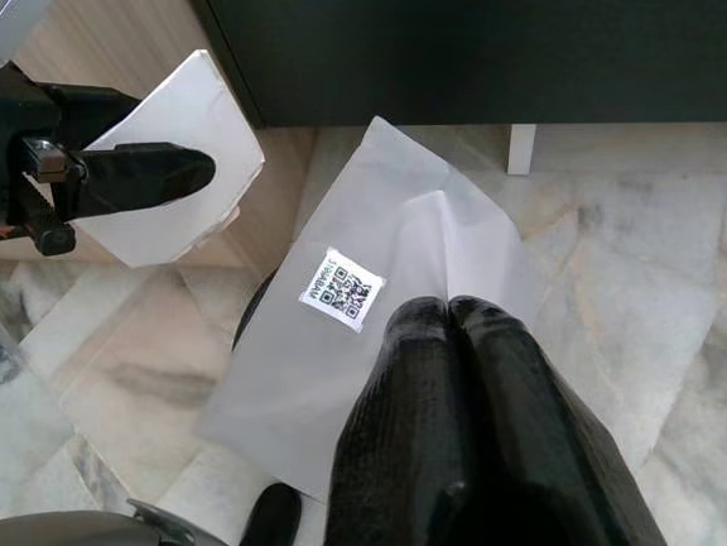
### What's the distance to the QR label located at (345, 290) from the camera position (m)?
Roughly 0.128 m.

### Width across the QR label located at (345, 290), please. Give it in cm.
Best guess: 1.6 cm.

